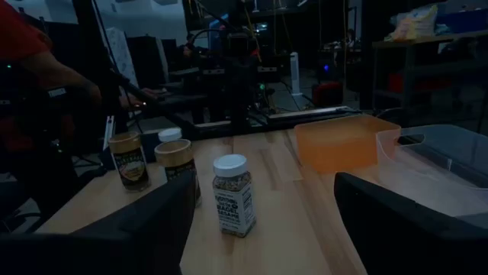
How much does the white-lidded jar near <232, 191> measure along its longest side?
Answer:
11.3cm.
For the log: distance between the white-lidded jar near <232, 191> and the round white lid near <231, 163>?
Answer:
3.5cm.
What's the white-lidded jar near <232, 191>'s width?
Answer:
5.0cm.
In the real world, how wide is the round white lid near <231, 163>?
Answer:
4.3cm.
